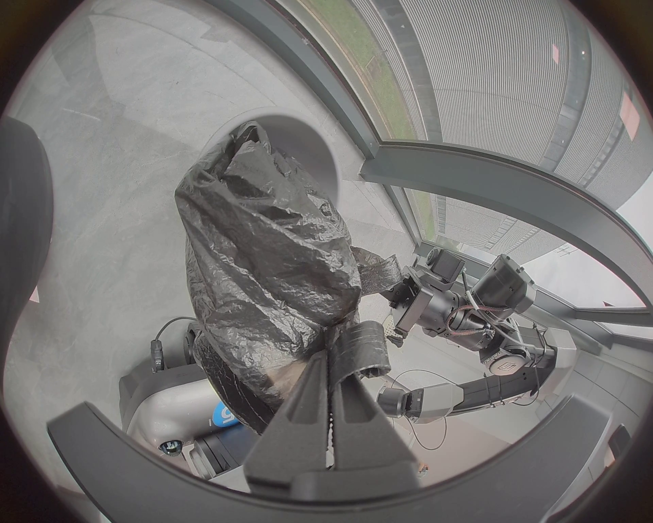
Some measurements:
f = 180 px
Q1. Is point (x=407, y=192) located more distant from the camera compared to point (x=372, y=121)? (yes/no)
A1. Yes.

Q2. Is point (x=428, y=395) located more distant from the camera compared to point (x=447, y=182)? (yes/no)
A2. No.

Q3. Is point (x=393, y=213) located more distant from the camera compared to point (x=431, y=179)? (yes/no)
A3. Yes.

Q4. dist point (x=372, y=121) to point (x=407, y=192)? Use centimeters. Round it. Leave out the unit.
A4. 54

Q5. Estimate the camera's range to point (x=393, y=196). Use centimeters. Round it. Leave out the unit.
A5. 88

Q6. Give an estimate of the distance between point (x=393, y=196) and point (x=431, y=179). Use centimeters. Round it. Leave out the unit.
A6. 38

